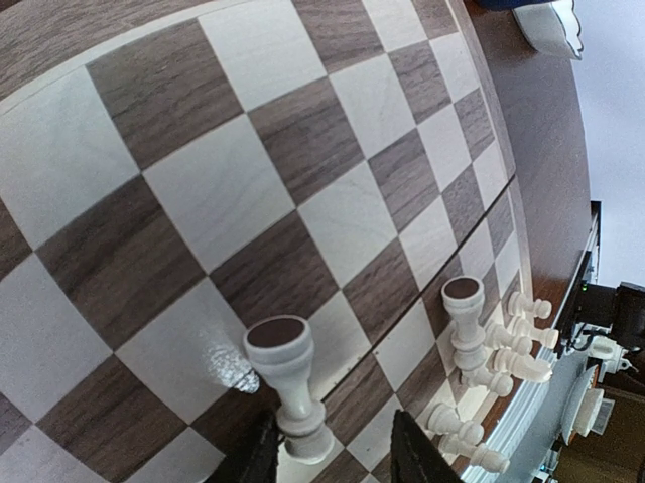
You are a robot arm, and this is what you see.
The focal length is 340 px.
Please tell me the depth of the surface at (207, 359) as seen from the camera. 8.2 cm
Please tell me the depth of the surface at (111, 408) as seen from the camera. 6.6 cm
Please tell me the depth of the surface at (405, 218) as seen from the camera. 12.1 cm
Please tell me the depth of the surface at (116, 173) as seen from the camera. 6.4 cm
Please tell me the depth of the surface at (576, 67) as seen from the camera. 38.7 cm
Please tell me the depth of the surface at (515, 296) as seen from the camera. 19.3 cm
